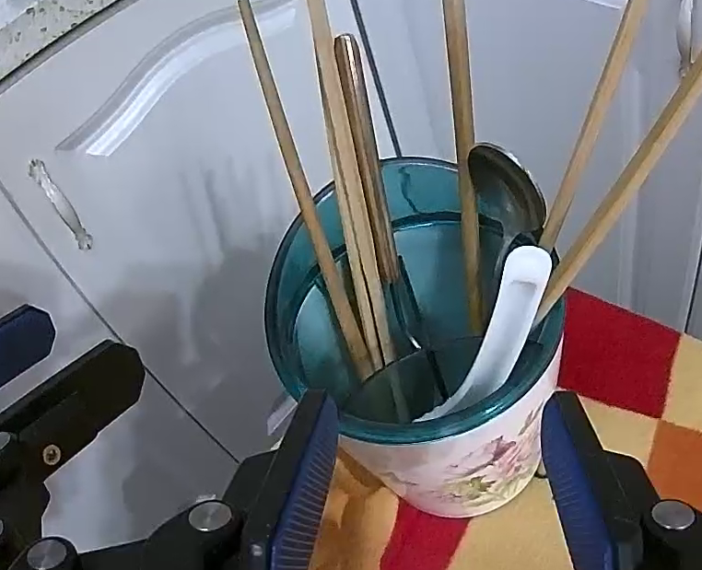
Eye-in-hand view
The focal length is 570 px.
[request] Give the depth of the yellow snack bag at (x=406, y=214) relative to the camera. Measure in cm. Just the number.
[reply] no yellow snack bag in view
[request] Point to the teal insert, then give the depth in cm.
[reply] (x=397, y=390), 26.7 cm
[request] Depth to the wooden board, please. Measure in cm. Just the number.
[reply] not in this picture
